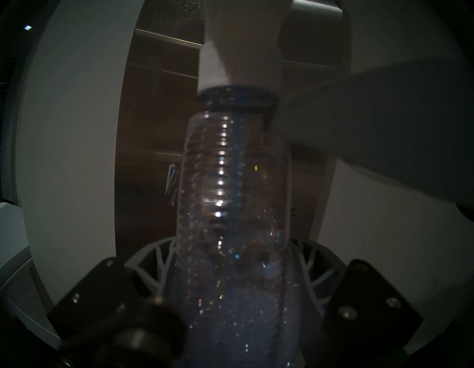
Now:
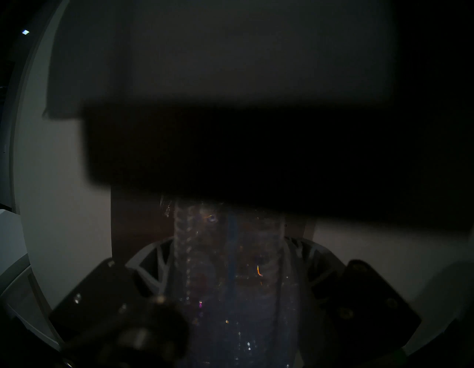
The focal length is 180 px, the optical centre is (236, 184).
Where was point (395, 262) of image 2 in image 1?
[402, 260]
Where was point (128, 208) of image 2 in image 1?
[132, 203]
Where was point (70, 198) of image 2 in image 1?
[73, 193]
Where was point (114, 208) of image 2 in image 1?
[118, 203]
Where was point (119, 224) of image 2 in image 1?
[123, 220]
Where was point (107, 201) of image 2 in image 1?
[111, 196]
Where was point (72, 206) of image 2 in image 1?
[74, 201]
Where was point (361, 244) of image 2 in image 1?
[369, 241]
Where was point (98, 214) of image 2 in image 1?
[101, 210]
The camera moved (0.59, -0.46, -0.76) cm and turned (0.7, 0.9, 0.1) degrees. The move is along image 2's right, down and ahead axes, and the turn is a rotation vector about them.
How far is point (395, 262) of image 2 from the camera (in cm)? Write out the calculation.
In image 1: (402, 260)
Lens distortion: too large to triangulate
Depth ≈ 39.2 cm
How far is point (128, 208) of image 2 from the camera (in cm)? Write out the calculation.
In image 1: (132, 203)
Lens distortion: too large to triangulate
Depth ≈ 25.3 cm
